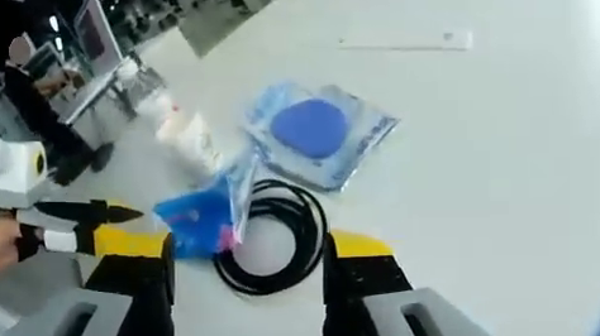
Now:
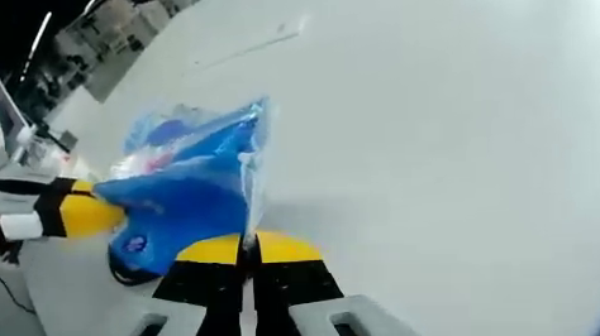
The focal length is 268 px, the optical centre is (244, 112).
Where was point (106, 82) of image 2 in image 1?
[204, 33]
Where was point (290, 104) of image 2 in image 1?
[467, 129]
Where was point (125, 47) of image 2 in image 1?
[226, 0]
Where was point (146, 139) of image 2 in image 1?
[281, 112]
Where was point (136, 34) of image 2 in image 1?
out of view
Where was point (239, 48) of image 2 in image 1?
[397, 42]
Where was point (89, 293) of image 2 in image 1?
hidden
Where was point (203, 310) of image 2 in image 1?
on the gripper
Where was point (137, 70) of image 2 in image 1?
[253, 28]
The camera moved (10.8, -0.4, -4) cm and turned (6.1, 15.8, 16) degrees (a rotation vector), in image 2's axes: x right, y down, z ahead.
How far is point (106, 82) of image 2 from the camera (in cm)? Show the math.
Match in image 1: (204, 33)
Lens distortion: too large to triangulate
Depth ~ 436.8 cm
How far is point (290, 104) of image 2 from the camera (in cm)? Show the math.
Match in image 1: (467, 129)
Lens distortion: too large to triangulate
Depth ~ 28.8 cm
